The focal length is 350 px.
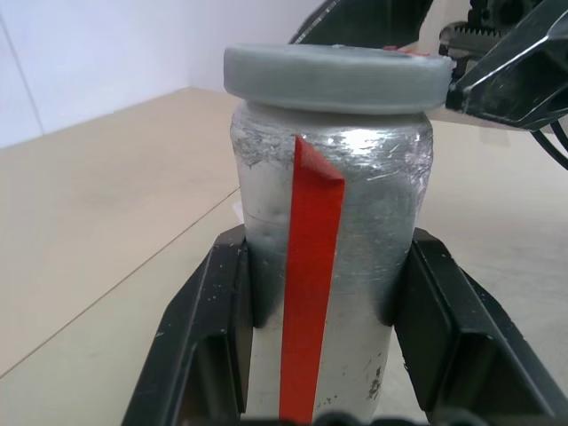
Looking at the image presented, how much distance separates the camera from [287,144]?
0.062m

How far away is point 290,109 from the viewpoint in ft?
0.207

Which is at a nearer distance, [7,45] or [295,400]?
[295,400]

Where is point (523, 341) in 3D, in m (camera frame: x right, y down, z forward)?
(0.042, 0.023, 0.061)

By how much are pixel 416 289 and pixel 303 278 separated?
24 mm

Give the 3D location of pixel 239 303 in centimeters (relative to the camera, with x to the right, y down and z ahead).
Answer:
(-0.8, 1.7, 6.5)

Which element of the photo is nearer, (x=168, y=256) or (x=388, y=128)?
(x=388, y=128)

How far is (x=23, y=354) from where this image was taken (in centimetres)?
21.9

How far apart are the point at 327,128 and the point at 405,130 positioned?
1.5cm

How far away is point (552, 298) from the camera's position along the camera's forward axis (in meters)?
0.256

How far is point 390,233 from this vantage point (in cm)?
6.8

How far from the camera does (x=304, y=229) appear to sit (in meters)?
0.065

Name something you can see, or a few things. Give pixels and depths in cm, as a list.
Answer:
- jar [333,257]: 6.7 cm

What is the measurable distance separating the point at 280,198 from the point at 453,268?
0.038 m

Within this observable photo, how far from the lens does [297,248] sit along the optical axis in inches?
2.62

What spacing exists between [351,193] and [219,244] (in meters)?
0.033

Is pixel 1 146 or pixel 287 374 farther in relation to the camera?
pixel 1 146

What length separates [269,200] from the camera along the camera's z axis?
0.067 m
